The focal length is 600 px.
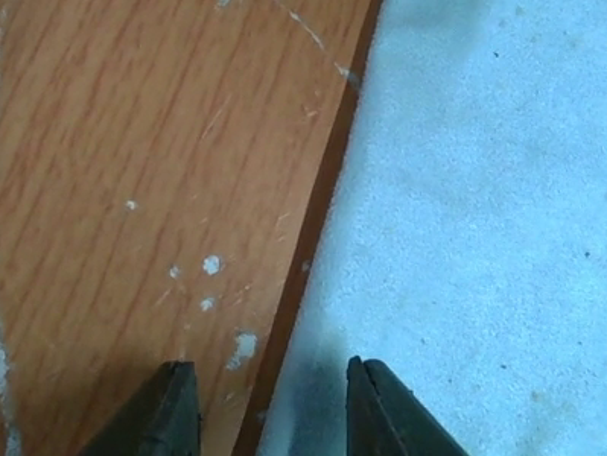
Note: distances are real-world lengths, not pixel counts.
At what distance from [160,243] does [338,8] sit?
58mm

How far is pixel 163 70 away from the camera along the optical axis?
0.344 feet

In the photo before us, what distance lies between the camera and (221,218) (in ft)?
0.344

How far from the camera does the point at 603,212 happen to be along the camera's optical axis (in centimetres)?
12.5

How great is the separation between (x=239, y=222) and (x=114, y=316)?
0.026 meters

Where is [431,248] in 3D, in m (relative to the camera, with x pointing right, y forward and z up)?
(0.024, 0.113, -0.004)

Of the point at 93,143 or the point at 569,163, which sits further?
the point at 569,163

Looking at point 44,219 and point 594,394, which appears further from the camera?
point 594,394

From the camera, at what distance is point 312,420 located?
0.103 meters

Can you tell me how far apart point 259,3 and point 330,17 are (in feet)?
0.047

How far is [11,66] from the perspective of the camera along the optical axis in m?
0.098

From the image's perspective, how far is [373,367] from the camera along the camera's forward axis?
9.1 cm

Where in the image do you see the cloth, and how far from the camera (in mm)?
(527, 196), 121 mm

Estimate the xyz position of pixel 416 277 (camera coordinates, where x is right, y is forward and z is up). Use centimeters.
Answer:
(2.0, 11.2, -0.9)

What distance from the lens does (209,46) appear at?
108mm

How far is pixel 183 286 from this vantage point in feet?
0.333

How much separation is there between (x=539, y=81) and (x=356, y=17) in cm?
4.1

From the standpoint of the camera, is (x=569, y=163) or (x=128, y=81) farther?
(x=569, y=163)
